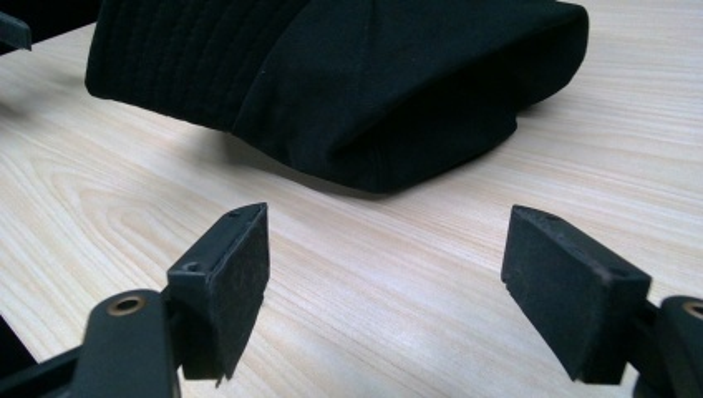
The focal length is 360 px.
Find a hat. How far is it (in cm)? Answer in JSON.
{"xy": [347, 83], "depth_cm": 17.5}
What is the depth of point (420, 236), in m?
0.176
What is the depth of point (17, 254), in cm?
20.6
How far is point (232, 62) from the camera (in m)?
0.183
